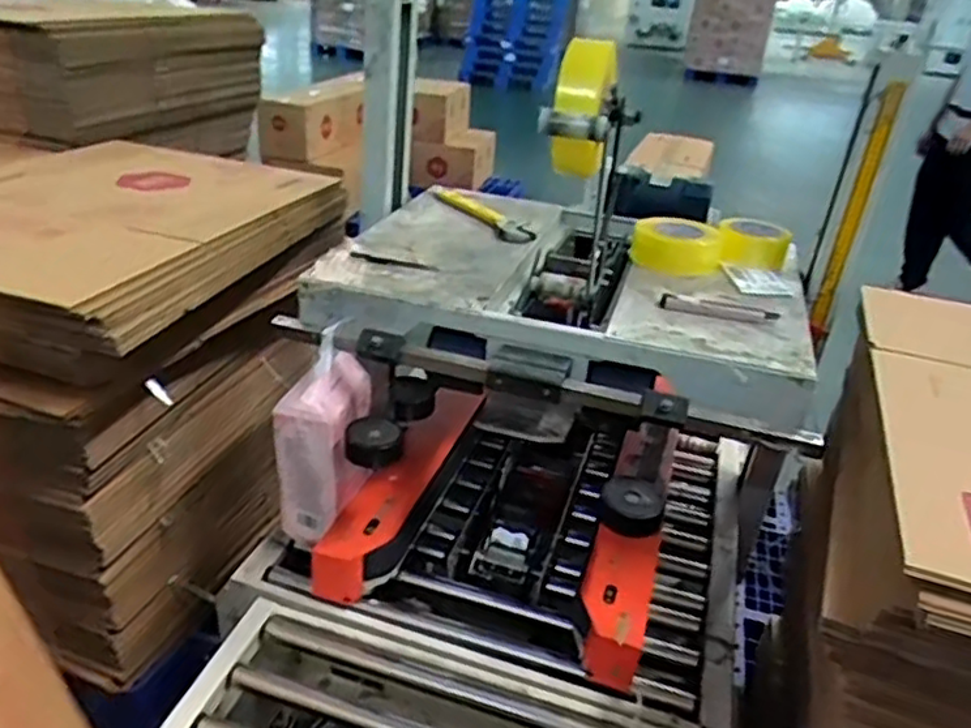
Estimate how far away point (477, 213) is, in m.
1.28
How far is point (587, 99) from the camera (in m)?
0.92
